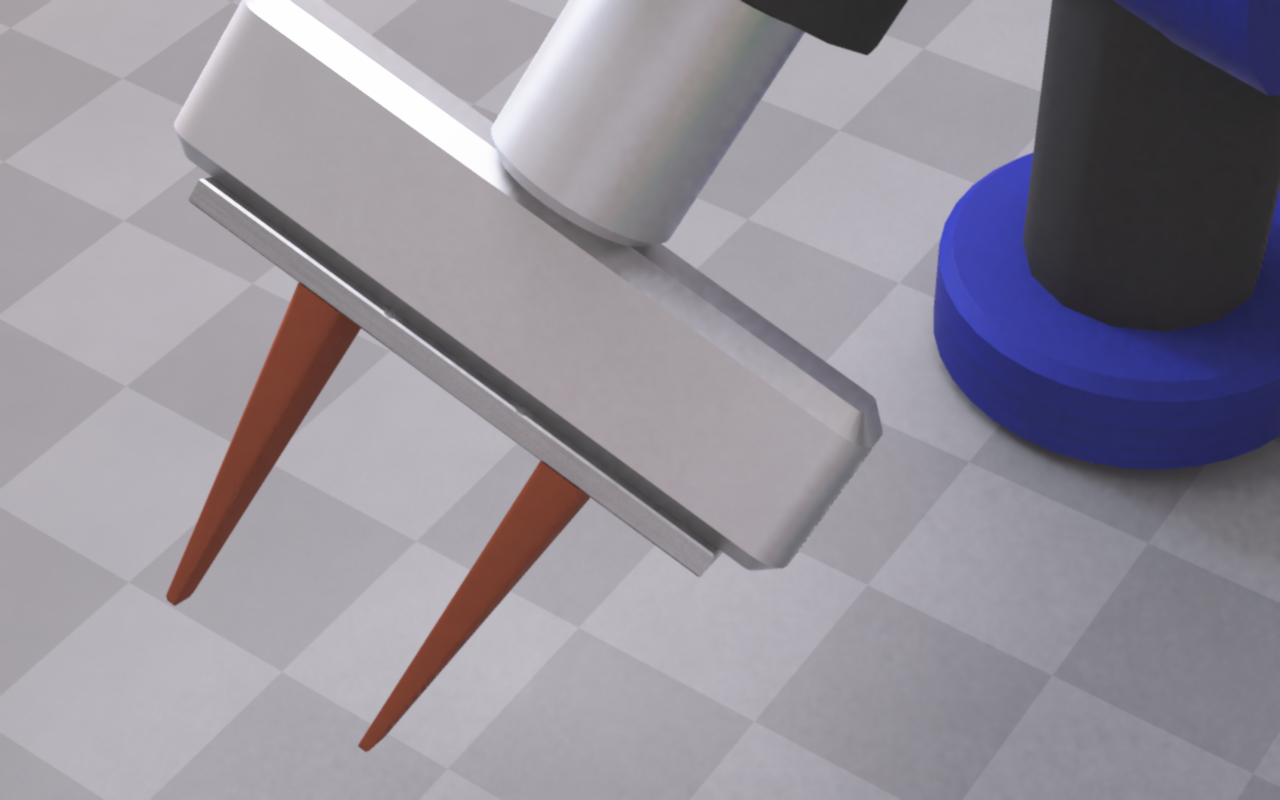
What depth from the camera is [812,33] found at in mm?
416

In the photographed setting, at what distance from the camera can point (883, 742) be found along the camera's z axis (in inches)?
23.14

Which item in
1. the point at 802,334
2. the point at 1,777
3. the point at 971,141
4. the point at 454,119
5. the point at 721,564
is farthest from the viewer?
the point at 971,141

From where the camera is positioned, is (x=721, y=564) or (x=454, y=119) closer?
(x=454, y=119)

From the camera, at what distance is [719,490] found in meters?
0.45

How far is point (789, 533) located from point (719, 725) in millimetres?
156

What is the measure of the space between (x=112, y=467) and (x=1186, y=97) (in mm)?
324

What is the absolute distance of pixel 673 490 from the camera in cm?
45.3

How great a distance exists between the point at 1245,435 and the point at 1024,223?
0.304ft

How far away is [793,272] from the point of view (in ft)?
2.37

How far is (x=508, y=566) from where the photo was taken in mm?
470

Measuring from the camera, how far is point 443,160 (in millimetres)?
453

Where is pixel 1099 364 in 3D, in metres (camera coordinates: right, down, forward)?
(0.130, -0.010, 0.638)

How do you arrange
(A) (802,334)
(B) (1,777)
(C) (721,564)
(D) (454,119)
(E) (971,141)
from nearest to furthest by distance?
(D) (454,119)
(B) (1,777)
(C) (721,564)
(A) (802,334)
(E) (971,141)

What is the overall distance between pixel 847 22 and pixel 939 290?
0.881 ft

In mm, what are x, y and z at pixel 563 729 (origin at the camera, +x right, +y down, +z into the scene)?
(-20, 87, 593)

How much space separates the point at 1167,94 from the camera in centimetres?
59.1

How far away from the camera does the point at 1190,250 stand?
2.055ft

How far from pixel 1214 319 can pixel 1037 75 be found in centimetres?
17.5

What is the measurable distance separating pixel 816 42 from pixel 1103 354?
0.717 ft

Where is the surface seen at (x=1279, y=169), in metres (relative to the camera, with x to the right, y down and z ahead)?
(0.177, -0.064, 0.626)

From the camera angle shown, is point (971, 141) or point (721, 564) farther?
point (971, 141)
